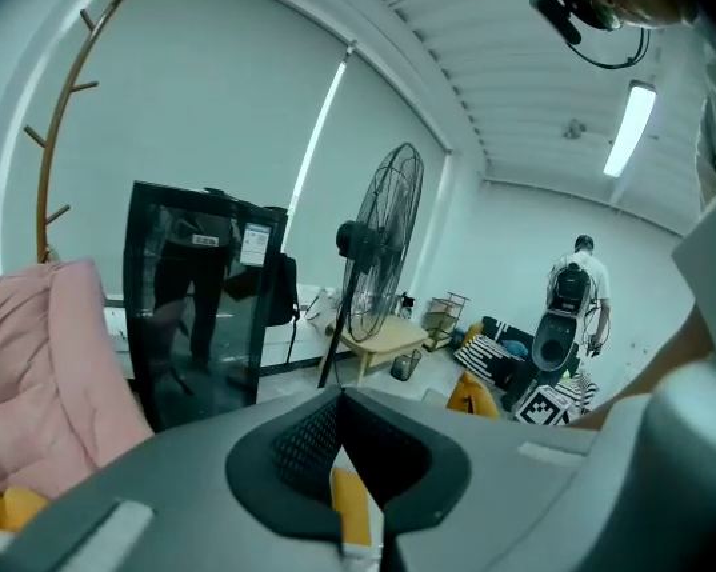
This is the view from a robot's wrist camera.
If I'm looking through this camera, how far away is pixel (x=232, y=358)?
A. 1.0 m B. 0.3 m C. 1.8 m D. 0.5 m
D
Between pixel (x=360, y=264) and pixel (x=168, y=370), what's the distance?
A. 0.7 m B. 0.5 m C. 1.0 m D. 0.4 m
A
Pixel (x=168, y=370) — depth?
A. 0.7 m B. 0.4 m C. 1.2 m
B
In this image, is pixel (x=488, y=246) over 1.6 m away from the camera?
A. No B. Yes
B
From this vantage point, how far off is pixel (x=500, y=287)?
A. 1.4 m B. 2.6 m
B
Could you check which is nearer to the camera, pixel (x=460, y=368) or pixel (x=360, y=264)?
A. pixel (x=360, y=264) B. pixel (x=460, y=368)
A
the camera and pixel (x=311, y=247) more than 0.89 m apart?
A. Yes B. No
A
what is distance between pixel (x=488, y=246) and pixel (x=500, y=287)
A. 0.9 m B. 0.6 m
B
